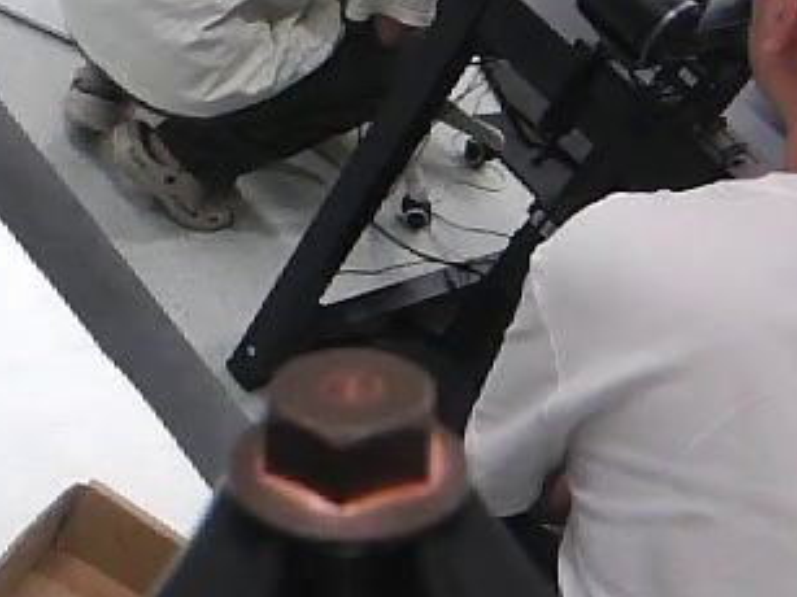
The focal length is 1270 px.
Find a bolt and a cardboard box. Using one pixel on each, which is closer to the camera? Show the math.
Bolt: pixel (354, 416), depth ≈ 9.8 cm
Cardboard box: pixel (76, 577), depth ≈ 58.1 cm
Compare the depths: 9.8 < 58.1
Closer: bolt
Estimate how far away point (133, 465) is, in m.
0.650
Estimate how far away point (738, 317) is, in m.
0.695
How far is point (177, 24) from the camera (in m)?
1.731
